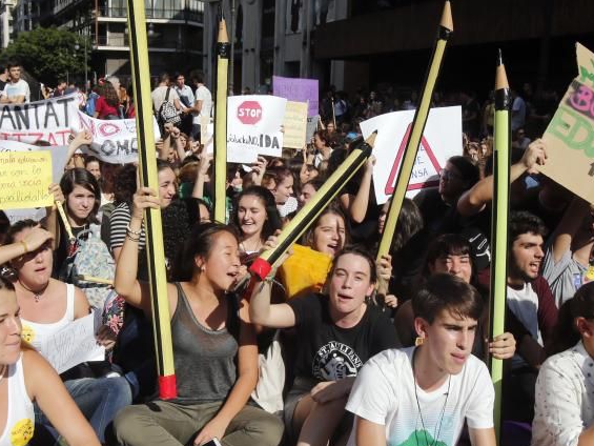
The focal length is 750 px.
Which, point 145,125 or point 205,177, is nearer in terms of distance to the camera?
point 145,125

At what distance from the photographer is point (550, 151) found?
154 inches

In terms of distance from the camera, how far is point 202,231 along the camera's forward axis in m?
3.96

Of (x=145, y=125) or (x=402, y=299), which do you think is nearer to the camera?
(x=145, y=125)

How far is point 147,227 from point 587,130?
2.34 meters

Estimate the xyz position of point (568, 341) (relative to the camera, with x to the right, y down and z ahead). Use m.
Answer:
(1.21, 0.53, 3.35)

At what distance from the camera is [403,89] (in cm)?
2325

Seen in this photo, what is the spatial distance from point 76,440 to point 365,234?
3.19m

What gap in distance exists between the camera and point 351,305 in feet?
12.3

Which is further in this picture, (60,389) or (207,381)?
(207,381)

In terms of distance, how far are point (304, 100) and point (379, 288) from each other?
21.2ft

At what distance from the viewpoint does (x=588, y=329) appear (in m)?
3.05

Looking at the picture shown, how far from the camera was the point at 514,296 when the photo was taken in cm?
421

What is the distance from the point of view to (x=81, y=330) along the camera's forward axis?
12.8ft

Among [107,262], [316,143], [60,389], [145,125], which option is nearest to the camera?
[60,389]

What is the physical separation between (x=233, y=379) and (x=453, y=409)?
1338 mm

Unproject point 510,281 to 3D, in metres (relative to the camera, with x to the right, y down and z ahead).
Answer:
(1.20, 0.33, 4.25)

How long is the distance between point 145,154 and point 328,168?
3176 millimetres

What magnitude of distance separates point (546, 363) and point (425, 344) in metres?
0.52

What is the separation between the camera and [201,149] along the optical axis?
788cm

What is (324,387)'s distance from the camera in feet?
11.9

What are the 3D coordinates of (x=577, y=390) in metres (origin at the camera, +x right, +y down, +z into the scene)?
(1.13, 0.67, 3.02)

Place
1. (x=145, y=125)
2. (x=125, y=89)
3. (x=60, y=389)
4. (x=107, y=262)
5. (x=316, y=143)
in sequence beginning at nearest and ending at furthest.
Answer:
1. (x=60, y=389)
2. (x=145, y=125)
3. (x=107, y=262)
4. (x=316, y=143)
5. (x=125, y=89)
